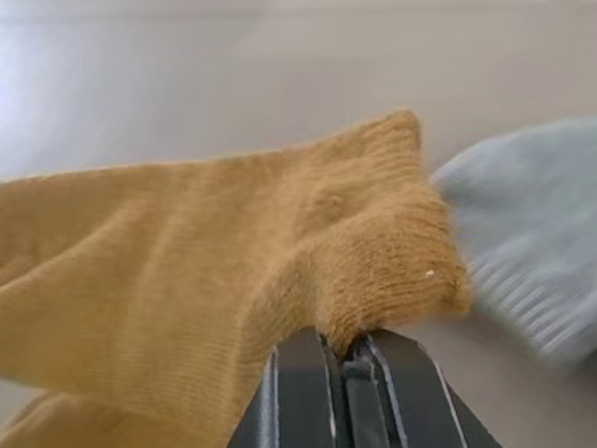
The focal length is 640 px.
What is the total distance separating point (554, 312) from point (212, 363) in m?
0.098

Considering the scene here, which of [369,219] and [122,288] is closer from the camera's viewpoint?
[369,219]

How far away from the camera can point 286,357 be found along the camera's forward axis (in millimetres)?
77

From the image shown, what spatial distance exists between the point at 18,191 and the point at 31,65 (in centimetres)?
33.2

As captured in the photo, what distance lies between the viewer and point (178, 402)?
136 mm

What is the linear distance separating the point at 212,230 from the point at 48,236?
2.27 inches

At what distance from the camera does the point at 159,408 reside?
14.1 centimetres

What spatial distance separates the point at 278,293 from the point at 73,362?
0.247 ft

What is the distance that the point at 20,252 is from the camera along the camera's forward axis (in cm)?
18.0

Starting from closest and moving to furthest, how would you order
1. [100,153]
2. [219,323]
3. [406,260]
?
[406,260]
[219,323]
[100,153]

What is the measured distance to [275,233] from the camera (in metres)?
0.137

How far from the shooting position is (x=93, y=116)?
38.5 cm

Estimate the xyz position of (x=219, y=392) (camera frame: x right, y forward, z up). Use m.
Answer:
(-0.016, 0.127, -0.034)

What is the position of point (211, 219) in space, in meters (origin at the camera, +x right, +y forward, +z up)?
(-0.021, 0.154, 0.001)

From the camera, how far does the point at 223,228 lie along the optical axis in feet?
0.492

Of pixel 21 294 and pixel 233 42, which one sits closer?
pixel 21 294

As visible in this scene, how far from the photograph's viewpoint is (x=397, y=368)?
0.245 feet

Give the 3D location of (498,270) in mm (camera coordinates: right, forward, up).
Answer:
(59, 190, -14)

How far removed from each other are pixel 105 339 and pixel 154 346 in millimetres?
18

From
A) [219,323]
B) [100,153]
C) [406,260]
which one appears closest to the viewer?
[406,260]

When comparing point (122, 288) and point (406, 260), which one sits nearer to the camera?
point (406, 260)

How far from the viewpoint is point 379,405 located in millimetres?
70

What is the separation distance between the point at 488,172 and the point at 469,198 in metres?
0.011
